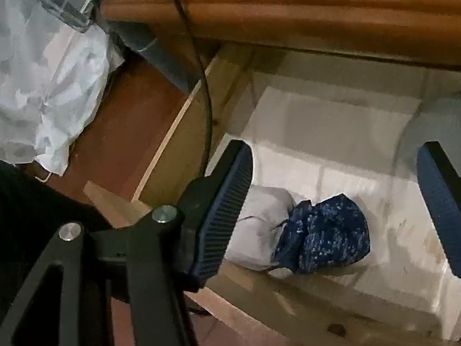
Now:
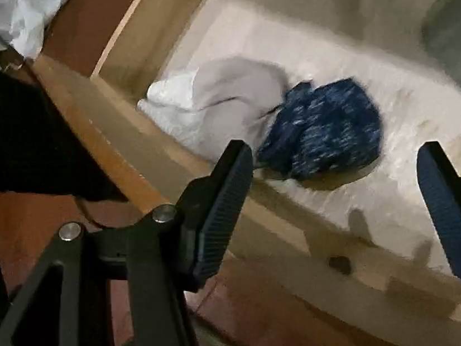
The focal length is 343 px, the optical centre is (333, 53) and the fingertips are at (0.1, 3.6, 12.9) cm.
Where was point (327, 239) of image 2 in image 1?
[328, 314]
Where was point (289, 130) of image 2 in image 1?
[294, 238]
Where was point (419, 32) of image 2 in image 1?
[394, 150]
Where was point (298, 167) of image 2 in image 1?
[303, 265]
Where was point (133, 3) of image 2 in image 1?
[162, 143]
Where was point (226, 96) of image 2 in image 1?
[243, 216]
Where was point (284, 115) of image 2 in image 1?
[290, 227]
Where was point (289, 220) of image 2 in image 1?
[296, 300]
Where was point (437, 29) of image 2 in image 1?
[409, 145]
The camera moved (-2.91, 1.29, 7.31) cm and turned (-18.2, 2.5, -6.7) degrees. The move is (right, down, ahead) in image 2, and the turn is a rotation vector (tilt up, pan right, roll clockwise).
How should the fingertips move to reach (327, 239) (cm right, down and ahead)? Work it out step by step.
Match in image 1: (328, 314)
Lens distortion: too large to triangulate
Depth ≈ 18.0 cm
Right of the camera ≈ -0.3 cm
Down from the camera ≈ 10.9 cm
From the fingertips = (right, down, depth) - fingertips = (-0.3, 10.9, 18.0) - (0.1, 3.6, 12.9) = (-0.4, 7.3, 5.1) cm
Between the fingers? no
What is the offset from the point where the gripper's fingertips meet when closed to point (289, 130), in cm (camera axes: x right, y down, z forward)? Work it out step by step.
Match in image 1: (294, 238)
Lens distortion: too large to triangulate
Depth ≈ 20.8 cm
Right of the camera = (x - centre x) × depth / focal length = (289 - 333) × 20.8 / 343 = -2.7 cm
Down from the camera = (y - centre y) × depth / focal length = (130 - 53) × 20.8 / 343 = 4.7 cm
From the fingertips = (right, down, depth) - fingertips = (-2.7, 4.7, 20.8) - (0.1, 3.6, 12.9) = (-2.8, 1.1, 7.9) cm
Between the fingers? no
